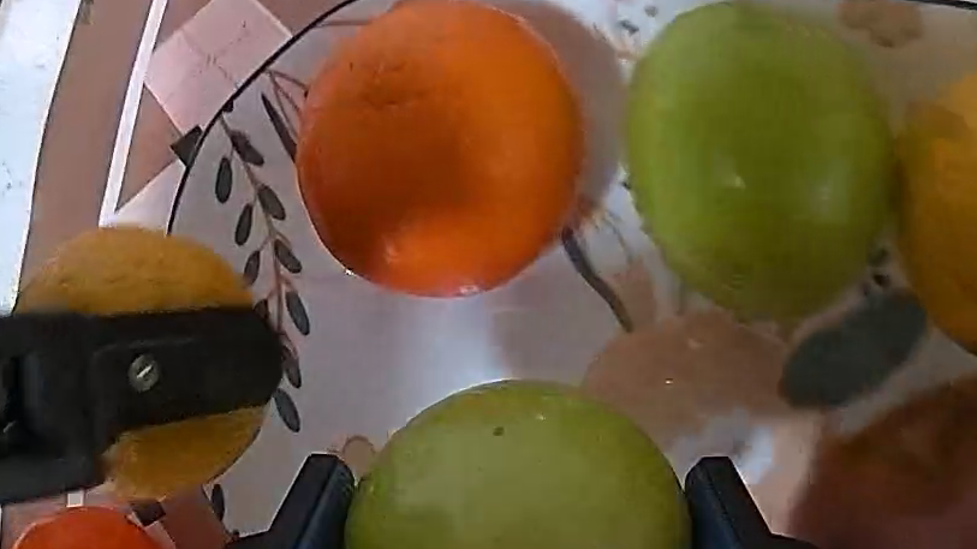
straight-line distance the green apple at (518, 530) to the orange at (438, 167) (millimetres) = 72
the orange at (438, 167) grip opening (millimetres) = 58
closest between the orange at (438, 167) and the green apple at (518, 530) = green apple
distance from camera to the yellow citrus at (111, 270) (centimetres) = 13
